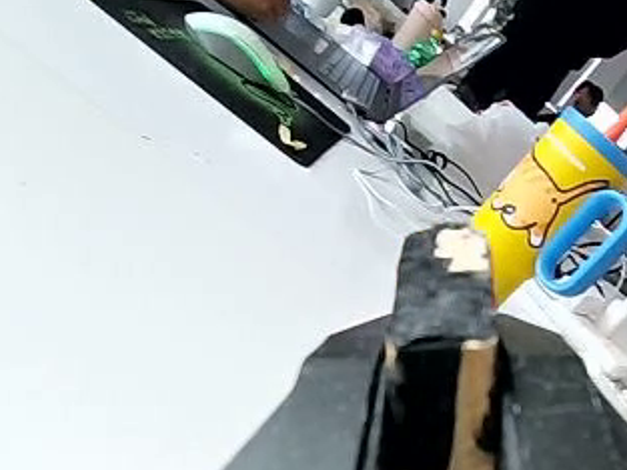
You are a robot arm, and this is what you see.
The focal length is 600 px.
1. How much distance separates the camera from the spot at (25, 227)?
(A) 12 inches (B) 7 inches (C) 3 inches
(A) 12 inches
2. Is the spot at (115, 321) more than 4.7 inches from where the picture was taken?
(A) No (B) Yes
(B) Yes
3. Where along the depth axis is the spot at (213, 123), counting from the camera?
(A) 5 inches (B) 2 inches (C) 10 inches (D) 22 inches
(D) 22 inches
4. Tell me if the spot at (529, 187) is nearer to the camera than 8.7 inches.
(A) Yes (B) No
(B) No
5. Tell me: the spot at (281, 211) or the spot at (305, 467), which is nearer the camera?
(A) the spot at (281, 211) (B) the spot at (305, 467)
(B) the spot at (305, 467)
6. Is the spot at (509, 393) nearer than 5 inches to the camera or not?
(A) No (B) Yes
(B) Yes
